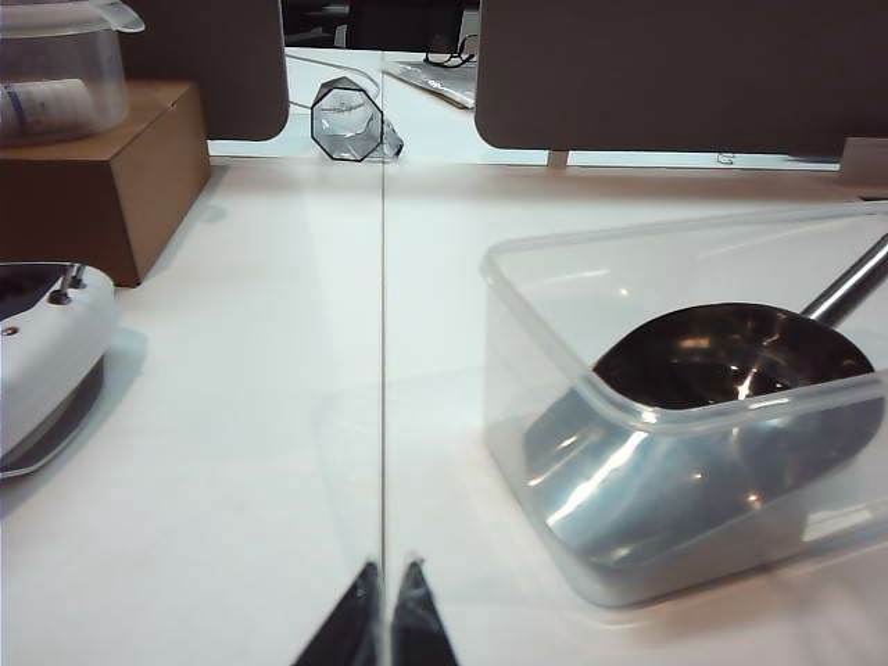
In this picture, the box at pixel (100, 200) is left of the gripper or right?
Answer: left
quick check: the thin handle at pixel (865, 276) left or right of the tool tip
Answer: right
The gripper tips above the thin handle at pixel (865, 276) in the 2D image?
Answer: no
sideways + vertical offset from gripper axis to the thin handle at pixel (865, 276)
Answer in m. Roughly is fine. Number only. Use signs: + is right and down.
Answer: [0.24, 0.07]
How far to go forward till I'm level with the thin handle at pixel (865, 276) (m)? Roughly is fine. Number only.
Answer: 0.27
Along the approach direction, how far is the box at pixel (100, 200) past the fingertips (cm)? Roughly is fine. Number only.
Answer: 34
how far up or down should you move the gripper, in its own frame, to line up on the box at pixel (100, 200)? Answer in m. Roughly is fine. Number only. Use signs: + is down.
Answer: 0.04
